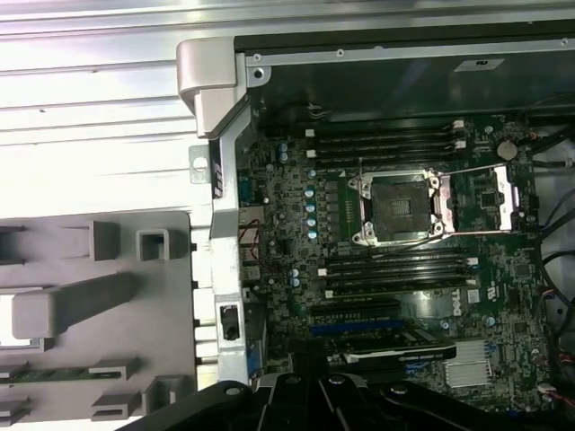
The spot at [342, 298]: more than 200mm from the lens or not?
Yes
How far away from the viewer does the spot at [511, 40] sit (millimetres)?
Approximately 215mm.
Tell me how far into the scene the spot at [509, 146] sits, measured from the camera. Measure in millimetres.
It's 360mm away.
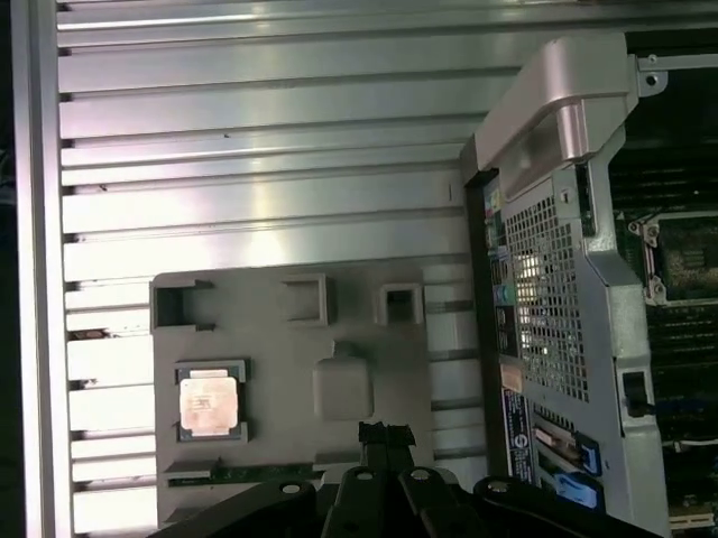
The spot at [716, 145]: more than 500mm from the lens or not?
No
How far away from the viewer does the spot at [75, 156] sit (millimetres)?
Approximately 365mm.
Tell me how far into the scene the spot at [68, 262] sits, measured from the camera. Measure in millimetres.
It's 358mm away.
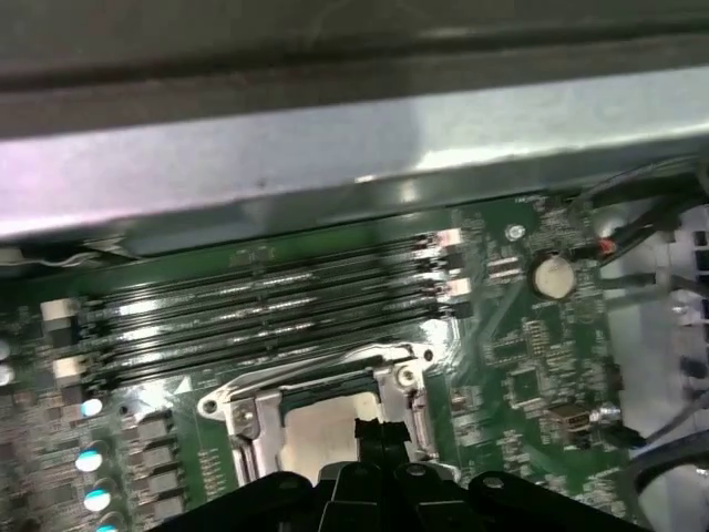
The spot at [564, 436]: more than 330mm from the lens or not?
No
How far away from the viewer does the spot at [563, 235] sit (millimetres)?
Approximately 212mm.
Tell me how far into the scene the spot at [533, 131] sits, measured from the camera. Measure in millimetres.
It's 40mm away.
